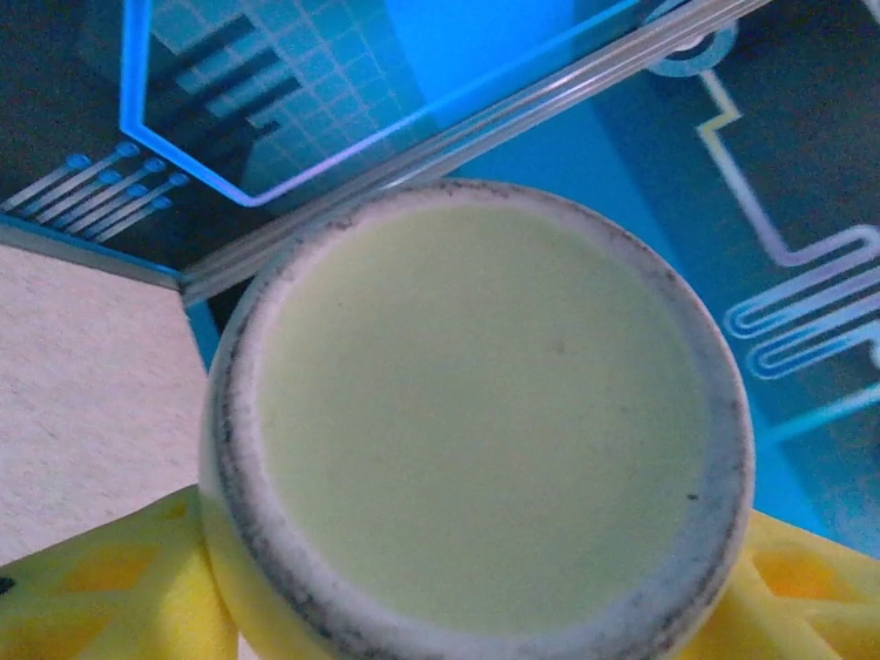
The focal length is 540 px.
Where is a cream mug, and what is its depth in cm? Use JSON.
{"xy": [477, 450], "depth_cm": 6.5}
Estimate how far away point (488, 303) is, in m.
0.07
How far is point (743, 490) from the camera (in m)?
0.06
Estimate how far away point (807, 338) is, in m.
0.62
